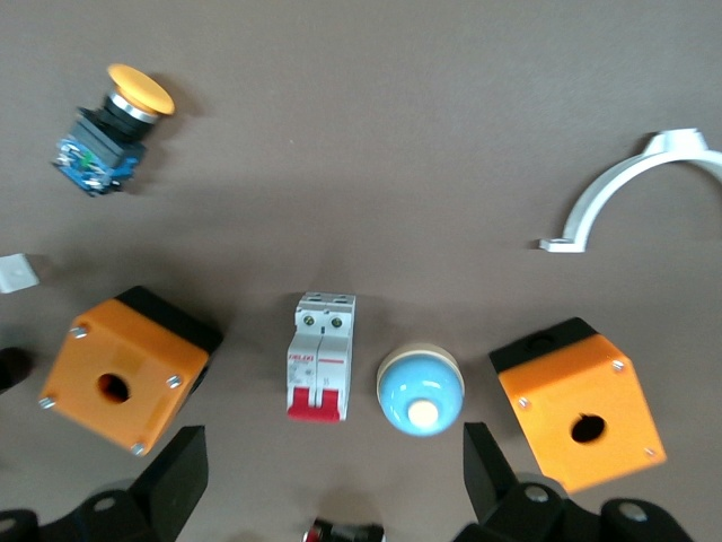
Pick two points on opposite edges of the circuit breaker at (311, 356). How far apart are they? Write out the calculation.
Actual size ~ 3.8 cm
Edges: (287, 355), (351, 359)
Size in the image = sqrt((351 - 287)**2 + (359 - 355)**2) = 64 px
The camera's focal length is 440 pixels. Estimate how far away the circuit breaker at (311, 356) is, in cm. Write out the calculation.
Depth = focal length * actual size / size in the image = 440 * 3.8 / 64 = 26.1 cm
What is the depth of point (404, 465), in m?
0.35
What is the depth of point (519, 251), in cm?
29.9
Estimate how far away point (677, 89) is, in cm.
26.6
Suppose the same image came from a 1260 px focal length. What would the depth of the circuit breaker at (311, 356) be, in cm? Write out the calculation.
Depth = focal length * actual size / size in the image = 1260 * 3.8 / 64 = 74.8 cm
